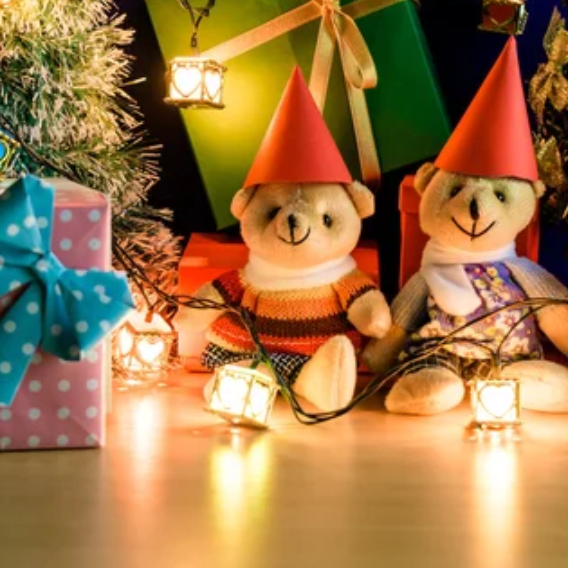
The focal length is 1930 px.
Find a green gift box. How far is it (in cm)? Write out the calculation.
Location: (285, 47)
Edge pixels: (166, 58), (426, 47)
Size in the image = √((426 - 166)² + (58 - 47)²) = 260 px
Real size ≈ 13.5 cm
Distance from the camera = focal length · real size / size in the image = 1930 · 13.5 / 260 = 100.2 cm
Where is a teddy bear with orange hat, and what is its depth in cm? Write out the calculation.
Location: (482, 269)
Edge pixels: (453, 406), (511, 38)
Size in the image = √((511 - 453)² + (406 - 38)²) = 373 px
Real size ≈ 18.0 cm
Distance from the camera = focal length · real size / size in the image = 1930 · 18.0 / 373 = 93.1 cm
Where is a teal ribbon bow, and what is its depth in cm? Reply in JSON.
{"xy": [33, 311], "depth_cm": 81.7}
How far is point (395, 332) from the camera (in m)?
0.948
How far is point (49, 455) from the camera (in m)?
0.829
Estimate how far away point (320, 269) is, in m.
0.933
